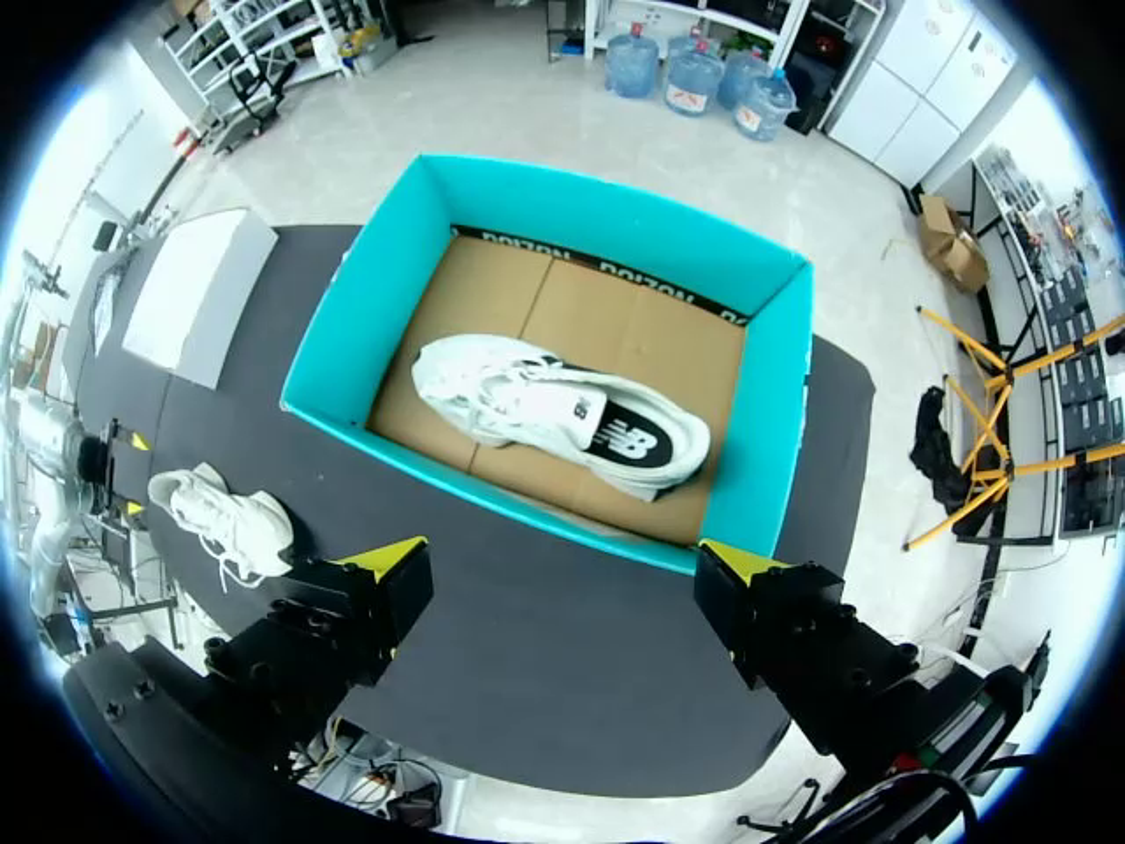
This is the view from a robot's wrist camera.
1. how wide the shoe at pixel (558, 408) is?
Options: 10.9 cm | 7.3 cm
7.3 cm
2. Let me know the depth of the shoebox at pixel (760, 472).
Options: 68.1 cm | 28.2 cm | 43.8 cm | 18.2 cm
28.2 cm
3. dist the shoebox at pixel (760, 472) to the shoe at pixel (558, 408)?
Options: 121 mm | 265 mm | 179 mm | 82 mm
179 mm
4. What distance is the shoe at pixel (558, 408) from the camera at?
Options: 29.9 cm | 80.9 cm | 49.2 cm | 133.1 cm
29.9 cm
